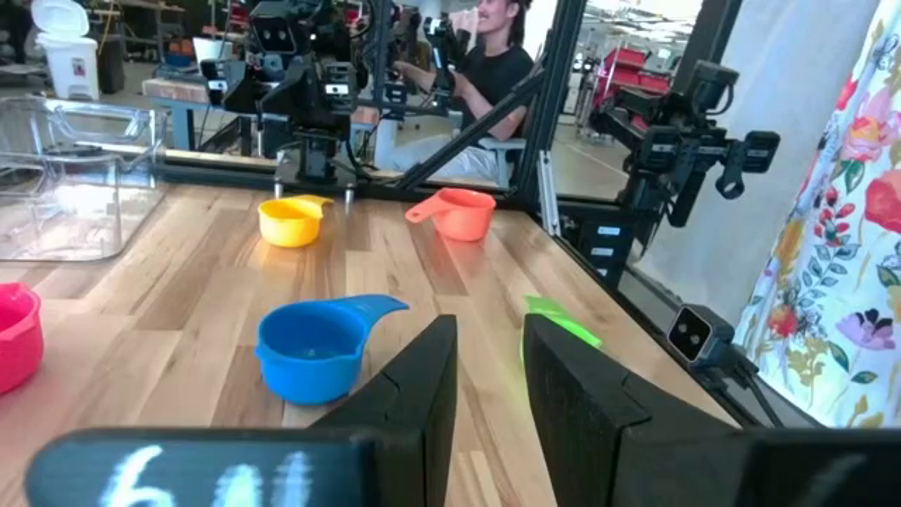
If you rotated the image a full 360 degrees, which side of the orange cup at (461, 209) would the red cup at (23, 304) be on, right or left?
Left
Suppose the red cup at (23, 304) moved straight down the image without any sideways drift. Would it end up in the left half of the frame?
Yes
Drag the blue measuring cup at (314, 331) horizontally toward the nearest side edge of the frame. Which of its sides is at the back, left or right?
Right
Would a depth camera at this viewpoint give the red cup at (23, 304) a lesser depth reading than the orange cup at (461, 209)?
Yes
If this shot were displayed unmirrored, unlike a selfie preview, is the orange cup at (461, 209) on the right or left of the blue measuring cup at (314, 331)?
Right
